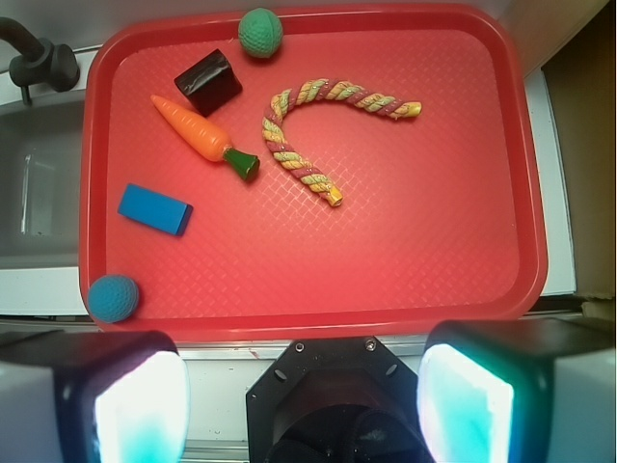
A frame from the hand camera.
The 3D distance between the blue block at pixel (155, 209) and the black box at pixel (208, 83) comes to 0.119 metres.
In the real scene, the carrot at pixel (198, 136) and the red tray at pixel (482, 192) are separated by 0.262 metres, point to point.
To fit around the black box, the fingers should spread 0.046 metres.
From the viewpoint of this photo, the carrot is 0.279 metres away.
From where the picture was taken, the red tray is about 0.284 metres away.
